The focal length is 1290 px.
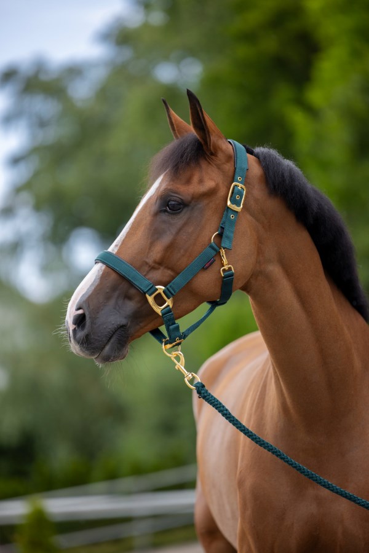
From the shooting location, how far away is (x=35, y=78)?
55.5 metres

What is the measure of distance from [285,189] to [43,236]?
4701cm

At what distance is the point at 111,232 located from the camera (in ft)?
172

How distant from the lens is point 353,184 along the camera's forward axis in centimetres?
2294

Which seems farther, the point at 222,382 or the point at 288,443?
the point at 222,382

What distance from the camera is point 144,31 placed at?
45.8 meters

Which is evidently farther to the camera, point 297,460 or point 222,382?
point 222,382

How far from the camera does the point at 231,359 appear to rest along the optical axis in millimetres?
9289

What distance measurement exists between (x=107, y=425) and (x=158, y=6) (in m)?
16.7

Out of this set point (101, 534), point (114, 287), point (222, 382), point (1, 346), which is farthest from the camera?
point (1, 346)

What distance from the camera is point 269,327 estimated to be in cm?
527

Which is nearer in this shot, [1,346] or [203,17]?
[1,346]

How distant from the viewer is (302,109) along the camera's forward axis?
3231 cm

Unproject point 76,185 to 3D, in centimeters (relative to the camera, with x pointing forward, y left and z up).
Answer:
(5087, 427, 361)

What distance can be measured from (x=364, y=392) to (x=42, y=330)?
31.7 meters

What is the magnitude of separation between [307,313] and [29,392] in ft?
95.3

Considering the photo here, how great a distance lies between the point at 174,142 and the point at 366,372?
128cm

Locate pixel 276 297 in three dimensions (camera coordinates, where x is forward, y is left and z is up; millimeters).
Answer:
(5215, -373, -83)

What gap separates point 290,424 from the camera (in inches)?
210

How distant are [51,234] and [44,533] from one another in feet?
128

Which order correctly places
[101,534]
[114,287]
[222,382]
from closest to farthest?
[114,287] < [222,382] < [101,534]

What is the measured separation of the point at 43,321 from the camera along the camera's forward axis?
3737 centimetres

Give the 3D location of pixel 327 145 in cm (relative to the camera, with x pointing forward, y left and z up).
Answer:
(2498, -278, 255)
